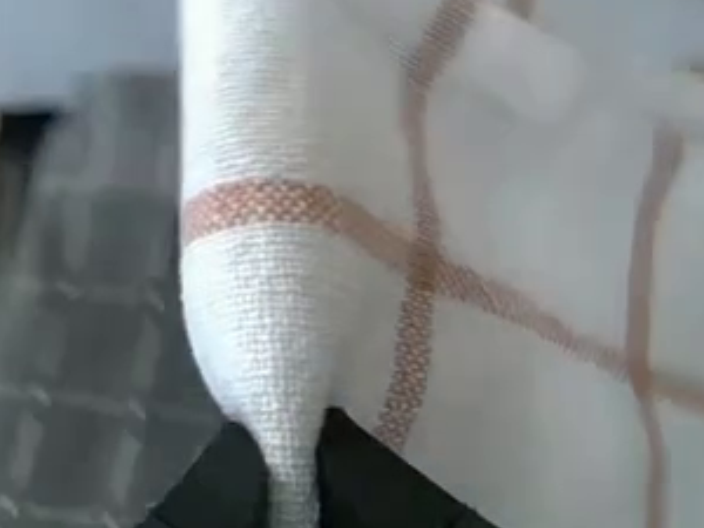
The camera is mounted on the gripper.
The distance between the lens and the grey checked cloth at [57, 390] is 218 millimeters.
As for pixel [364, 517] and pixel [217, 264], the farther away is pixel [217, 264].
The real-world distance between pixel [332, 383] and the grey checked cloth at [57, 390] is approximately 144 millimeters.
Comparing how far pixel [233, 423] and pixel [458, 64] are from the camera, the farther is pixel [458, 64].
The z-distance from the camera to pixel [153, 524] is 66 millimeters.
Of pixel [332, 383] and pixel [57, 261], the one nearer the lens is pixel [332, 383].
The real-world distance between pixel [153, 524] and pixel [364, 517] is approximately 20 millimeters.
